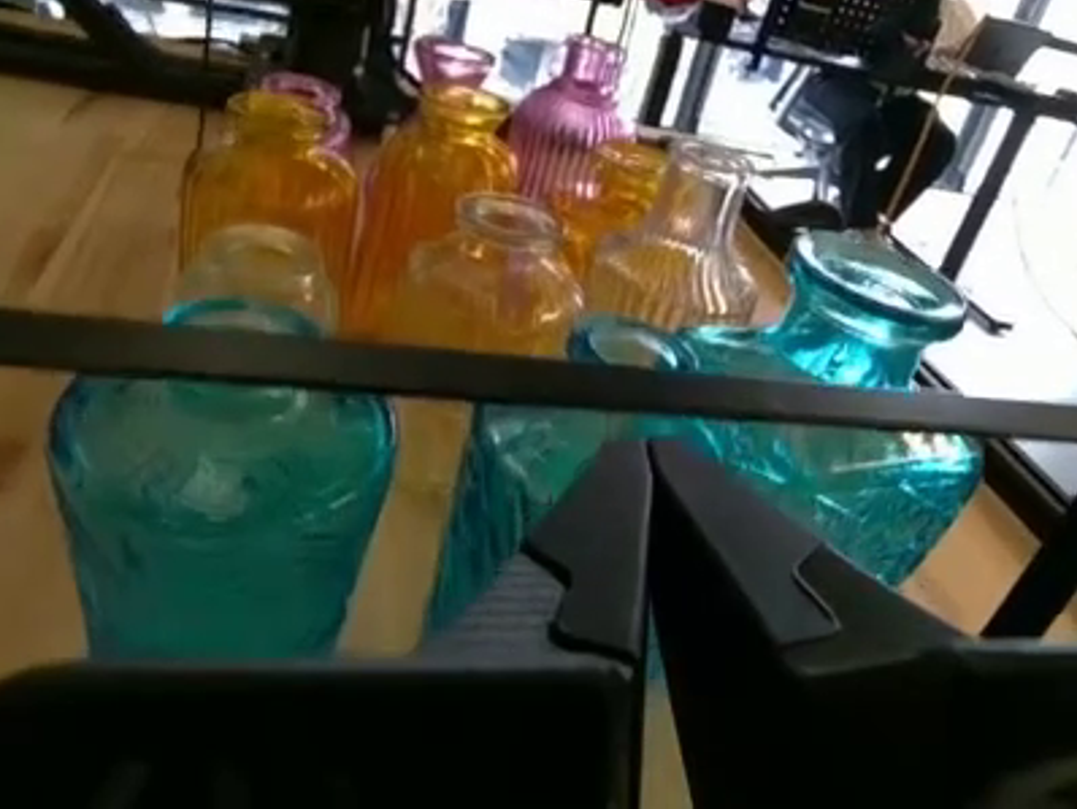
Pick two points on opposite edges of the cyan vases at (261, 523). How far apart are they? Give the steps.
Physical size ~ 6.1 cm
Endpoints: (63, 517), (372, 527)
Size in pixels = sqrt((372 - 63)**2 + (527 - 517)**2) = 309 px
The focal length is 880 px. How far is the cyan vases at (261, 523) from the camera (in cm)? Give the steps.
Depth = focal length * physical size / size in pixels = 880 * 6.1 / 309 = 17.4 cm
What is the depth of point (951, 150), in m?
3.304
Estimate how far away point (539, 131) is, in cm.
41.0
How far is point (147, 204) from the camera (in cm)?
53.2
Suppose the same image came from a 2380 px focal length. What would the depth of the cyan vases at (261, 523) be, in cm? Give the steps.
Depth = focal length * physical size / size in pixels = 2380 * 6.1 / 309 = 47.0 cm
